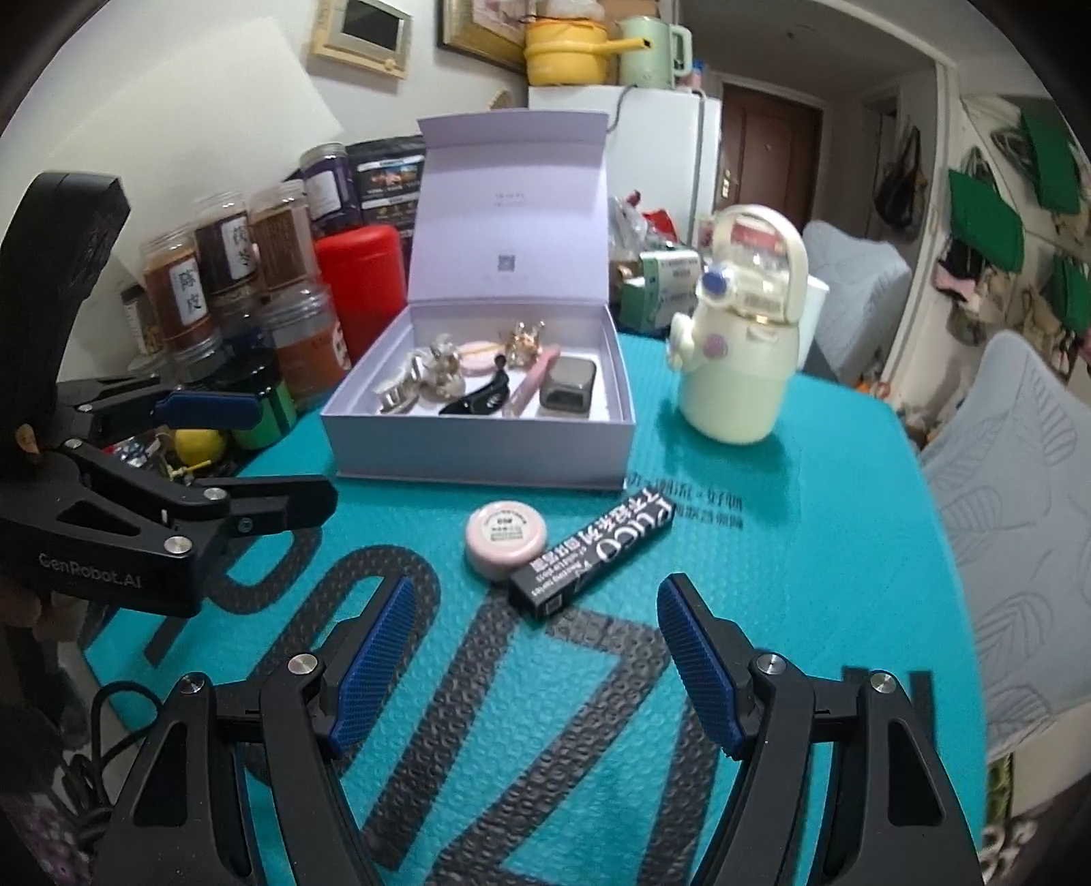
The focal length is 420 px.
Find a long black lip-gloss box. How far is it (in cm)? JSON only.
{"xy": [543, 585], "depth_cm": 21.5}
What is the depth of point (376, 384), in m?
0.360
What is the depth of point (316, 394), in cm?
37.2
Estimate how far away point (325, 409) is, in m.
0.274
